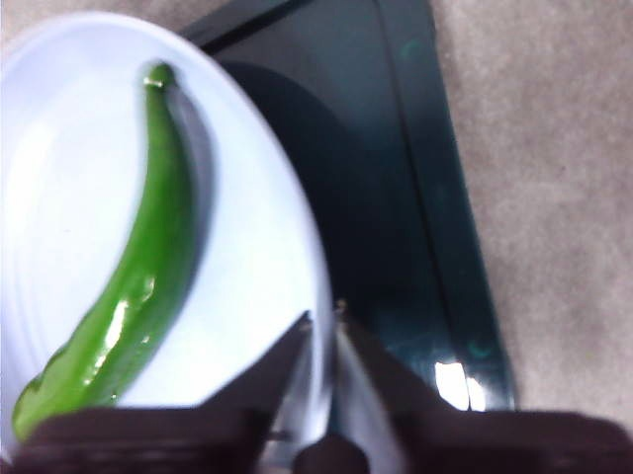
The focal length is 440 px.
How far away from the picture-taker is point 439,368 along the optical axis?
0.442 feet

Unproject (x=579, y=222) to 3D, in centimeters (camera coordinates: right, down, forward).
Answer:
(6.7, -0.3, 11.7)

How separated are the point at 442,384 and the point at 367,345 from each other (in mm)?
43

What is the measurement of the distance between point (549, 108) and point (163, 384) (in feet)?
0.53

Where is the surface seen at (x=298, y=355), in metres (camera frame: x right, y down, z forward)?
(-0.006, 0.027, 0.100)

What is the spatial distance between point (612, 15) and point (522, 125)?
32 mm

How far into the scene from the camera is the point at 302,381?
0.342ft

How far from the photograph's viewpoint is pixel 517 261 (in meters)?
0.12

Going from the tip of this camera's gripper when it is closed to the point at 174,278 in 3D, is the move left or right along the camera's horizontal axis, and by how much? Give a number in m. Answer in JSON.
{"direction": "left", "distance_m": 0.053}

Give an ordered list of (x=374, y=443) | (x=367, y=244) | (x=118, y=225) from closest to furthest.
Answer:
(x=374, y=443)
(x=367, y=244)
(x=118, y=225)

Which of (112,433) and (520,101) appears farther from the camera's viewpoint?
(520,101)

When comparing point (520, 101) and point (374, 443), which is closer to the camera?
point (374, 443)

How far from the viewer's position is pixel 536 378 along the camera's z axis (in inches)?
4.96

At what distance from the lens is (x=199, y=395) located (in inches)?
6.60

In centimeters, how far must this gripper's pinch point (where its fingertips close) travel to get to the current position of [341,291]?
2.7

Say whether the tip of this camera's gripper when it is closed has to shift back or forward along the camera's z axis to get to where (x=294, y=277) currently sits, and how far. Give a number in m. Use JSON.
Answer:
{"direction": "forward", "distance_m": 0.020}

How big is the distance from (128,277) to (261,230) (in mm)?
48

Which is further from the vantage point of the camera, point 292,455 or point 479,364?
point 479,364

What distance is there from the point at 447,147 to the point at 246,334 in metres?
0.09

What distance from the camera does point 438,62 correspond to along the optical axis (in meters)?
0.12

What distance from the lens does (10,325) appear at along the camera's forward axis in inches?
7.85

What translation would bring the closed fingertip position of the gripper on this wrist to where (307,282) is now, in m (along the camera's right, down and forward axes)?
(-0.006, -0.015, 0.016)

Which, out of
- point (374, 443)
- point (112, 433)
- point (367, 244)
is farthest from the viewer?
point (367, 244)

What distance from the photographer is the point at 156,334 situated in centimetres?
16.2

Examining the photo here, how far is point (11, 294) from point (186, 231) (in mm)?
109

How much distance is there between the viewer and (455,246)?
0.419ft

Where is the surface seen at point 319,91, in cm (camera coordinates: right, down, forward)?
(-0.1, -4.6, 14.3)
